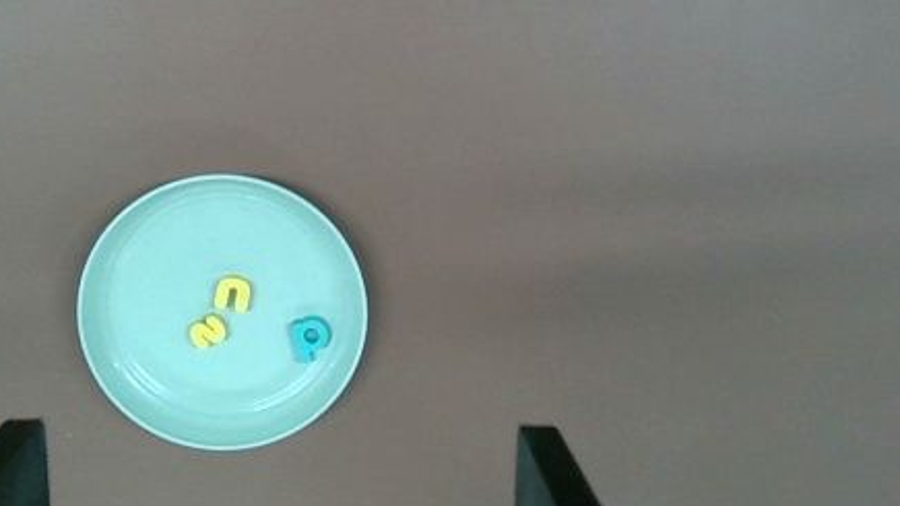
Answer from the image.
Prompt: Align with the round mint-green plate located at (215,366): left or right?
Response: left

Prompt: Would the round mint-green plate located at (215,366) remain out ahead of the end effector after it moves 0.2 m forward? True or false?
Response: true

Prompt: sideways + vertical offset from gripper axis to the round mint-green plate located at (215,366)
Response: left: 0.076 m, down: 0.140 m

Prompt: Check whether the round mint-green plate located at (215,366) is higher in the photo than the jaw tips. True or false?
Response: true

